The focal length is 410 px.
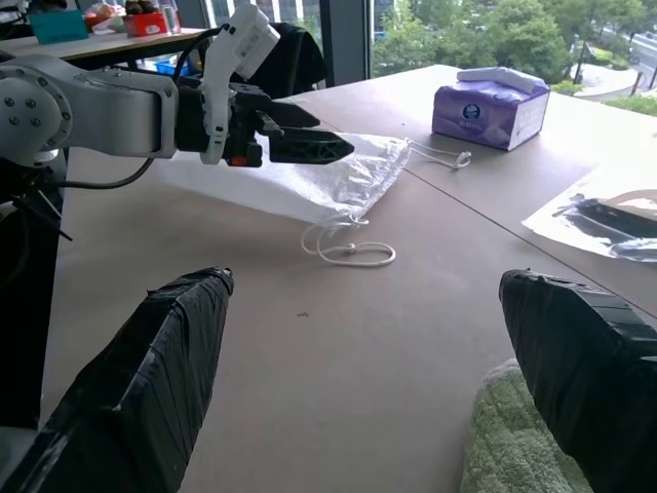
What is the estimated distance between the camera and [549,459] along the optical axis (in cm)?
15.1

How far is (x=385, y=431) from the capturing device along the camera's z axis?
8.20 inches

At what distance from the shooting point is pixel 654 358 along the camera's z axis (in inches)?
2.28

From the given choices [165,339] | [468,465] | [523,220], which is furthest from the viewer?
[523,220]

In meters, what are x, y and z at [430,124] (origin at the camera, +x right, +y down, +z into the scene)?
(0.156, -0.173, 0.576)

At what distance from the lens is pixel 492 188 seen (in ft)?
1.34

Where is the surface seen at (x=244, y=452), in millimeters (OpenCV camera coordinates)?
(-39, 106, 207)

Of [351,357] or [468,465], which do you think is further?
[351,357]

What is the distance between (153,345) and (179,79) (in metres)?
0.30

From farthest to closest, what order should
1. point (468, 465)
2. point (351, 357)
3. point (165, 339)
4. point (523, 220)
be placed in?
point (523, 220), point (351, 357), point (468, 465), point (165, 339)

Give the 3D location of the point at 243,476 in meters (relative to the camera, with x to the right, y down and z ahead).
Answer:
(-0.038, 0.112, 0.198)

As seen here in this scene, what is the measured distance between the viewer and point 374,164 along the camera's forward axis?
0.42m

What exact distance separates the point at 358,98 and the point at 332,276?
0.51m

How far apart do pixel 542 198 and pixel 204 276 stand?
0.38 meters

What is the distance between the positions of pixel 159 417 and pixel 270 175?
330mm

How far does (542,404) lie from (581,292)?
0.03 meters

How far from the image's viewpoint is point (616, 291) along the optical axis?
27.4 centimetres

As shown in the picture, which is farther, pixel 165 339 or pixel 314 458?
pixel 314 458

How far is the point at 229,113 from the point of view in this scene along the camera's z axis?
302mm

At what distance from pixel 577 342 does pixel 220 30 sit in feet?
0.99

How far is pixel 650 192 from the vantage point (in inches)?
12.61

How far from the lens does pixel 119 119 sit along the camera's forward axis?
27.7cm
